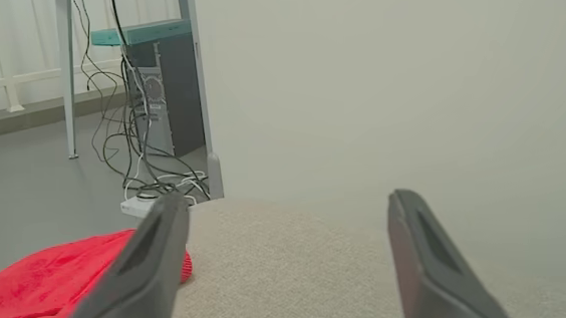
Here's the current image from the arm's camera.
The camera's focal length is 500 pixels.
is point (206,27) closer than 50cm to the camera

No

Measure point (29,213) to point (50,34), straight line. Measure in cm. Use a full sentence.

distance from point (29,213) to point (50,34) is roughly 137.3cm

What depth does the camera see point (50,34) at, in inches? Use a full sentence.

Looking through the camera, point (50,34) is about 104.2in away.

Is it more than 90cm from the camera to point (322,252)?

No

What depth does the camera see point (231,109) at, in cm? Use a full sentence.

Point (231,109) appears at a camera distance of 110.7cm.

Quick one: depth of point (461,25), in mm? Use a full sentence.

Point (461,25) sits 676mm from the camera.

